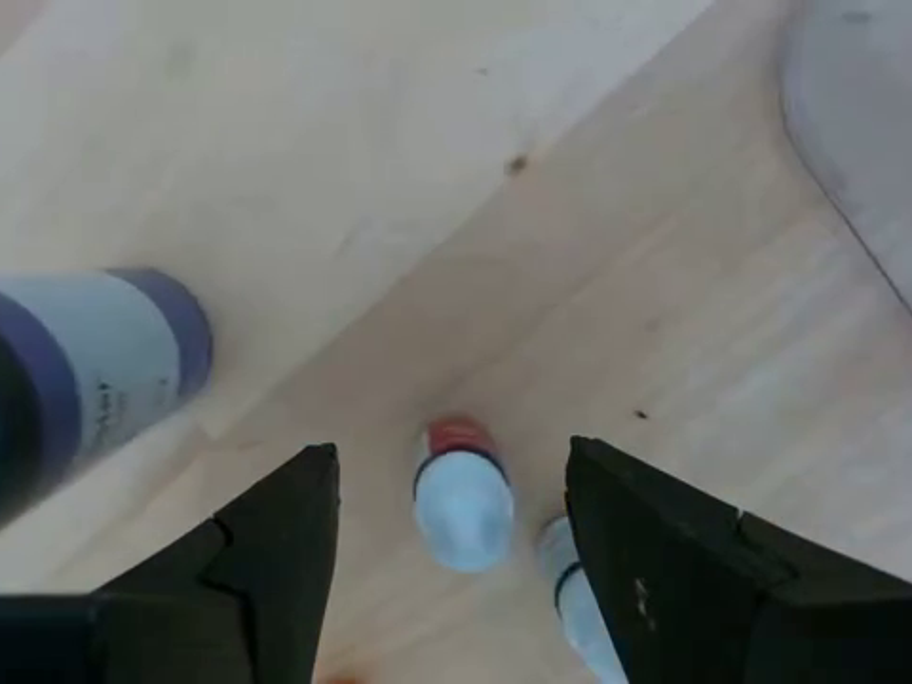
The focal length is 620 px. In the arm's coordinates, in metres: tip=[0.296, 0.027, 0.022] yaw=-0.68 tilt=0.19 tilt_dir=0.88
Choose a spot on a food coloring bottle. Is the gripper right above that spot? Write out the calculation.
Food coloring bottle: pixel (464, 498)
Going straight down, the gripper lands at: (445, 447)
Offset right in the picture ≈ 0.003 m
Offset up in the picture ≈ -0.007 m
Picture right, in the arm's axes = (cos(yaw), sin(yaw)) = (cos(-0.68), sin(-0.68)) = (0.778, -0.629)
Picture up, in the arm's axes = (-sin(yaw), cos(yaw)) = (0.629, 0.778)
Move = offset right × picture right + offset up × picture up = 0.003 × (0.778, -0.629) + (-0.007) × (0.629, 0.778) = (-0.002, -0.007) m
Target = tip + move = (0.296, 0.027) + (-0.002, -0.007) = (0.294, 0.020) m
Length of the move = √((-0.002)² + (-0.007)²) = 0.007 m
Lined up (within 0.02 m)? 0.007 < 0.02, so yes
